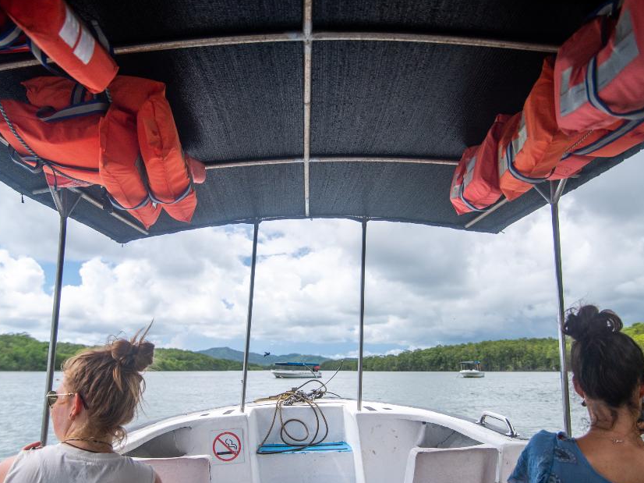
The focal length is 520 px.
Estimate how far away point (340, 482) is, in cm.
239.7
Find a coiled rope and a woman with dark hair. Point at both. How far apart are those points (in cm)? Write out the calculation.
Coiled rope: at (284, 422), depth ~ 259.6 cm
Woman with dark hair: at (613, 476), depth ~ 89.6 cm
Difference in the image plane ~ 77.0 cm
Depth difference = 259.6 - 89.6 = 170.0 cm
Straight-line distance = sqrt(difference in the image plane**2 + depth difference**2) = sqrt(77.0**2 + 170.0**2) = 186.6 cm
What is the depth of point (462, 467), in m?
1.374
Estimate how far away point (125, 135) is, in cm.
143.1
